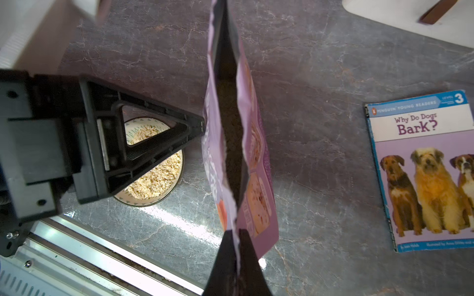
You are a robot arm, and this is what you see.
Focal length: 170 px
does the gripper need to shift left to line up with the book at column 420, row 128
=> no
how far till the fingertips are even with the book at column 420, row 128
Tell me briefly.
=> 0.201 m.
